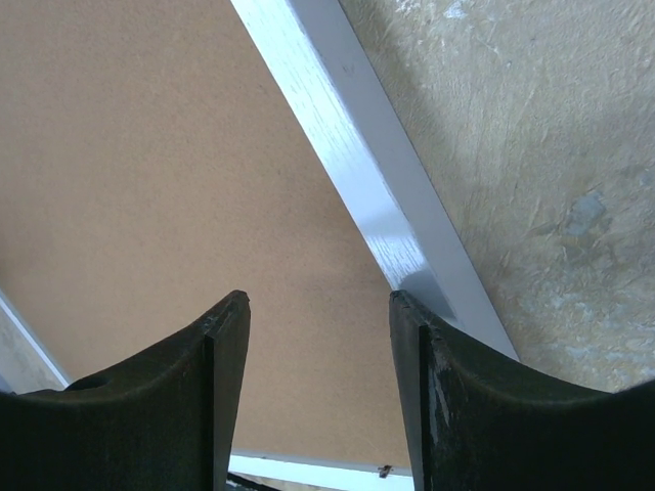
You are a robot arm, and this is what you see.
point (341, 70) vs the board near (107, 184) nearer = Point (341, 70).
point (78, 352) vs point (268, 177) nearer = Point (268, 177).
point (23, 84) vs point (521, 251) nearer = Point (521, 251).
point (596, 194) vs point (285, 292) nearer = Point (596, 194).
the board near (107, 184) → point (285, 292) length = 11 cm.
Euclidean distance point (341, 70) to point (23, 84) = 20 cm.
